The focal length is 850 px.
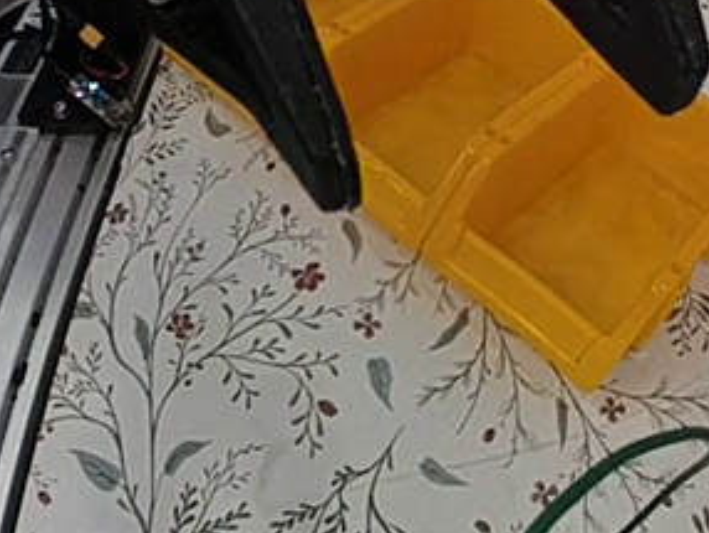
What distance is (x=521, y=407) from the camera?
433 millimetres

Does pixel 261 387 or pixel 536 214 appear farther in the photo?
pixel 536 214

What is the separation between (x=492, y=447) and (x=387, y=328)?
0.287 ft

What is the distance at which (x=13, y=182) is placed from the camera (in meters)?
0.521

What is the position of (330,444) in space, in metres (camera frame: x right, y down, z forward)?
(-0.013, 0.090, 0.423)

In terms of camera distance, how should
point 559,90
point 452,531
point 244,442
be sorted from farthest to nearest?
1. point 559,90
2. point 244,442
3. point 452,531

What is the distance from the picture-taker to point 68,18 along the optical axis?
544 mm

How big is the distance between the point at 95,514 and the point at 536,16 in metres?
0.393

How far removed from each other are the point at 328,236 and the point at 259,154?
3.14 inches

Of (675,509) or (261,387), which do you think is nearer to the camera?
(675,509)

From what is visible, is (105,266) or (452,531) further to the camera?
(105,266)

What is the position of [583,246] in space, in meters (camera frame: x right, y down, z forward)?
(0.135, -0.012, 0.488)

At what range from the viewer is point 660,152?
50.0 centimetres

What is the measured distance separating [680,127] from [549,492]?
23.1 centimetres

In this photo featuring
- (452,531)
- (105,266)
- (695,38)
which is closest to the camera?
(695,38)

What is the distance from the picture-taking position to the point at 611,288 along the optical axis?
0.470m

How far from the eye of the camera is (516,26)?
53.2cm

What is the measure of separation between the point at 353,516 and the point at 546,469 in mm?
101

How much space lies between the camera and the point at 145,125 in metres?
0.550

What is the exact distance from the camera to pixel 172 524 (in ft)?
1.310

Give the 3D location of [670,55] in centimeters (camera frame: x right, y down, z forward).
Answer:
(4.7, -3.2, 11.9)

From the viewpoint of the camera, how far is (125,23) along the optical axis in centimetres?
55.8

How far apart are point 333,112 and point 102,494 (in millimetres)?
350
